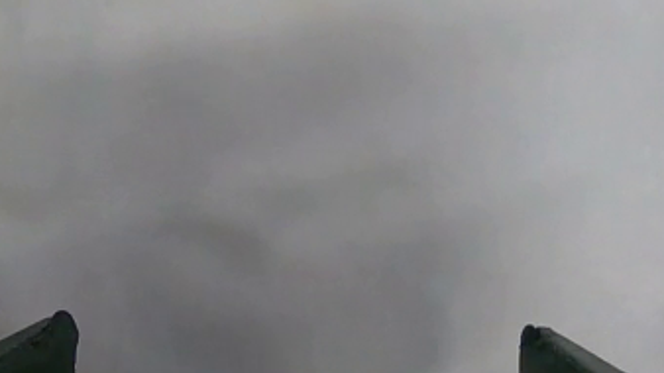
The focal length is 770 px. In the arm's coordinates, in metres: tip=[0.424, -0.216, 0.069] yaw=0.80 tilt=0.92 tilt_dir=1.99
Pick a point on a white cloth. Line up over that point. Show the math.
White cloth: at (317, 81)
Spot straight below the gripper: (213, 307)
Error right in the image ~ 0.026 m
Error up in the image ~ 0.059 m
Image right, in the arm's axes = (cos(yaw), sin(yaw)) = (cos(0.80), sin(0.80)) = (0.697, 0.717)
Image up, in the arm's axes = (-sin(yaw), cos(yaw)) = (-0.717, 0.697)
Move = error right * image right + error up * image up = 0.026 * (0.697, 0.717) + 0.059 * (-0.717, 0.697) = (-0.024, 0.060) m
Goal = tip + move = (0.424, -0.216) + (-0.024, 0.060) = (0.400, -0.156) m
Distance to move = sqrt((-0.024)**2 + 0.060**2) = 0.065 m
Lined up before moving (within 0.02 m)? 0.065 >= 0.02, so no
